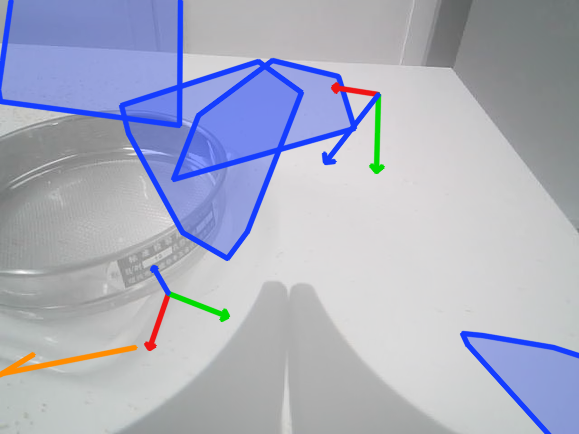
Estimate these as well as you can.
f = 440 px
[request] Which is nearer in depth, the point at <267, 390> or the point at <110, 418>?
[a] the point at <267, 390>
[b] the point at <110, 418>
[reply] a
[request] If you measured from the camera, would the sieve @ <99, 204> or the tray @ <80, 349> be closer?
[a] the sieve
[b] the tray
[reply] b
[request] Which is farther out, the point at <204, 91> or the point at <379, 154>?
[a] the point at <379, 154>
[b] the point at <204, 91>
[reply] b
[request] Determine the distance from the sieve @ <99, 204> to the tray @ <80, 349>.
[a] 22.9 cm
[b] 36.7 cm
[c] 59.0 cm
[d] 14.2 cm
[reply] d
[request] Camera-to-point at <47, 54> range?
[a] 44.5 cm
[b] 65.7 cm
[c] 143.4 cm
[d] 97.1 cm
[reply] b
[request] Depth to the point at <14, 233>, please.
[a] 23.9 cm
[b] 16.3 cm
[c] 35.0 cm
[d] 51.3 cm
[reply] c
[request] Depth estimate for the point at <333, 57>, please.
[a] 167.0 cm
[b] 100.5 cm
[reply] b
